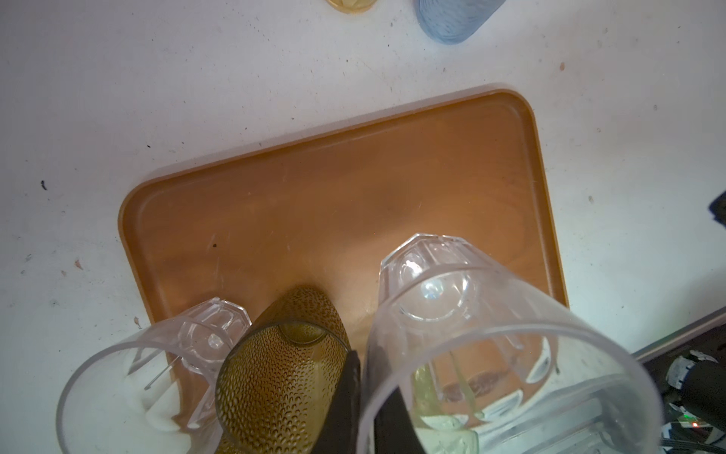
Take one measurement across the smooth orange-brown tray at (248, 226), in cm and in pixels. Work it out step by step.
True size ≈ 38.3 cm
Edge pixels: (139, 287), (547, 194)
Size in pixels = √((547 − 139)² + (287 − 194)²) = 418 px
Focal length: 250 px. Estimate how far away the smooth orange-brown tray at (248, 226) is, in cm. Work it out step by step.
Distance = focal length × true size / size in pixels = 250 × 38.3 / 418 = 22.9 cm
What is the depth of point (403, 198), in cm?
24.4
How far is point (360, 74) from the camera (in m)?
0.235
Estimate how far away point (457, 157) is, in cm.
25.0
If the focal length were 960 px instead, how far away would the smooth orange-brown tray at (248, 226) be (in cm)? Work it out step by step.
Distance = focal length × true size / size in pixels = 960 × 38.3 / 418 = 88.0 cm
